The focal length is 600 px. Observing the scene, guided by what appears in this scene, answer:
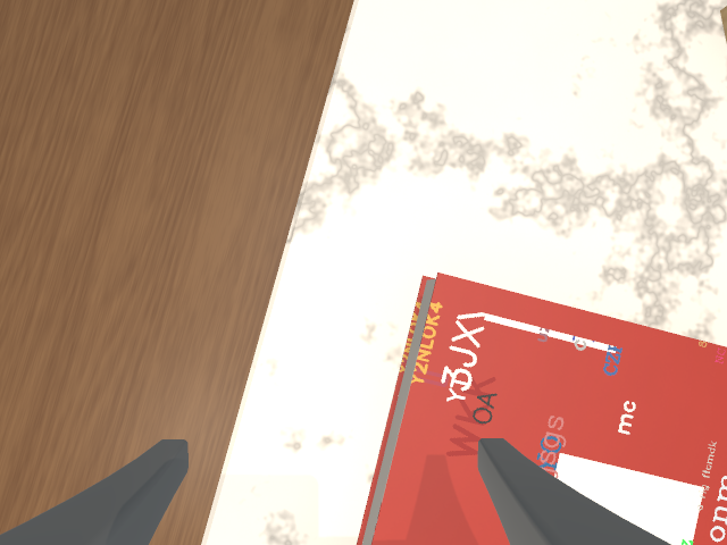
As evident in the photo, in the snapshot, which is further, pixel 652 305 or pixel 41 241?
pixel 41 241

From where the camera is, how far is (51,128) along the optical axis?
3.455ft

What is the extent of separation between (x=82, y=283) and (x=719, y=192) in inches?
40.12

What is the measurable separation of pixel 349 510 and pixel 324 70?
0.98 meters

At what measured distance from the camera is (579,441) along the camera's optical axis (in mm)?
216

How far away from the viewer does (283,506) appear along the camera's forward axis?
0.24 m

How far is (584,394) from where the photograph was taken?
217 mm

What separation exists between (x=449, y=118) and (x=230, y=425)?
0.92 metres

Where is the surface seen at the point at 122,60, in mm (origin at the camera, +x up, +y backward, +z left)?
(377, -1068, 429)

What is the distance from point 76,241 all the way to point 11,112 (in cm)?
25.1

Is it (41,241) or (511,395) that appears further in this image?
(41,241)

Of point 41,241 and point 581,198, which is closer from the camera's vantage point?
point 581,198

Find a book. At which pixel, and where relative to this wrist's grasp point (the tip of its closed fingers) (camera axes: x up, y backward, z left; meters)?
(553, 407), offset (-0.001, -0.061, -0.076)

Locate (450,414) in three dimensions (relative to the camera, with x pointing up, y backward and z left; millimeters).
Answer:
(-51, -213, -31)

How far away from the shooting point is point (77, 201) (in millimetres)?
1052

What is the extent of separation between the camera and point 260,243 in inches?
42.33

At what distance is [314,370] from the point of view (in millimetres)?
240

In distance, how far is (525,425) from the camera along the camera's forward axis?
0.21 metres
